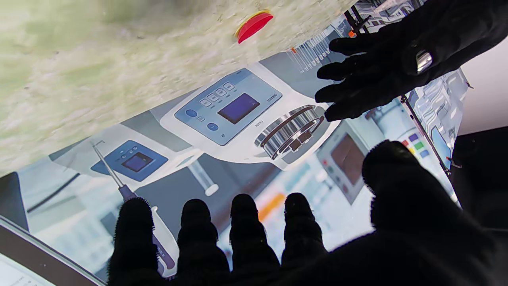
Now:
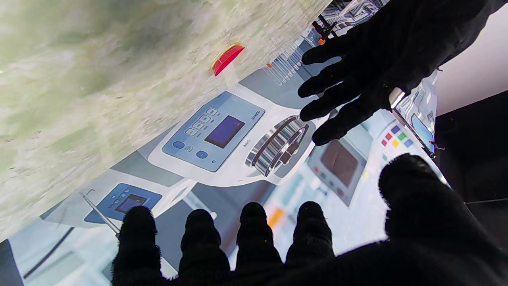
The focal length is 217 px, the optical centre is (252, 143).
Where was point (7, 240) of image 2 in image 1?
[15, 173]
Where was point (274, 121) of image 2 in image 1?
[289, 107]
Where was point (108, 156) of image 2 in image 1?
[121, 107]
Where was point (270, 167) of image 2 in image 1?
[279, 152]
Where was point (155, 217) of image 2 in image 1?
[159, 178]
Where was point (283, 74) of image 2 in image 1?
[307, 62]
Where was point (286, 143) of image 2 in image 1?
[298, 131]
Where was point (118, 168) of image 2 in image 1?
[129, 124]
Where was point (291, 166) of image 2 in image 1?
[300, 154]
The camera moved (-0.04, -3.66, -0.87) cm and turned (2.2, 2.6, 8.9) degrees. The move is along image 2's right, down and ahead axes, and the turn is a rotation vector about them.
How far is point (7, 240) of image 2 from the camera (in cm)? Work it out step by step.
Match in image 1: (15, 173)
Lens distortion: too large to triangulate
Depth ≈ 40.4 cm
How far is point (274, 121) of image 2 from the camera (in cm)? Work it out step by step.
Match in image 1: (289, 107)
Lens distortion: small
Corrected for the turn = (289, 107) rotated by (-2.2, -2.6, -8.9) degrees = (274, 111)
Shift in y = 111 - 121 = -10 px
Pixels from centre = 111 - 143 = -32 px
Depth = (focal length · move down - pixels from centre · move ahead) / shift = (217 · (-3.66) - (-32) · (-0.87)) / (-10) = (-794.22 - 27.84) / (-10) = -822.06 / (-10) = 82.2 cm
